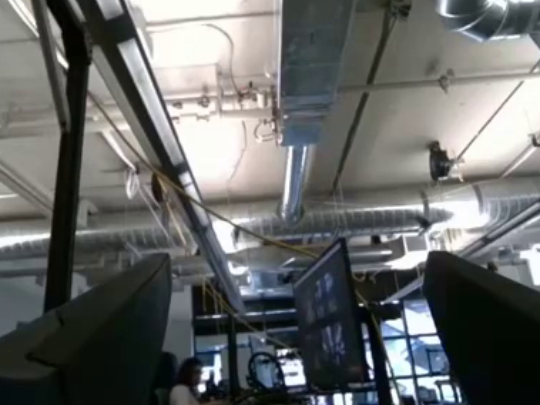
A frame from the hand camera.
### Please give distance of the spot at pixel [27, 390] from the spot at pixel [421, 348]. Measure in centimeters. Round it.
464 centimeters

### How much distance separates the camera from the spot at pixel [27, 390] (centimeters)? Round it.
5 centimeters

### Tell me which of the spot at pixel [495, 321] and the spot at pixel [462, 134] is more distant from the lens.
the spot at pixel [462, 134]

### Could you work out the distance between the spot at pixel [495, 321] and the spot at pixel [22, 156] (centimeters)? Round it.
348 centimeters

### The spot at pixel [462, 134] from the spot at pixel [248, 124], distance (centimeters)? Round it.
154 centimeters

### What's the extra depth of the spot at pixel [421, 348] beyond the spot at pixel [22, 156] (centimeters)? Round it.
119 centimeters

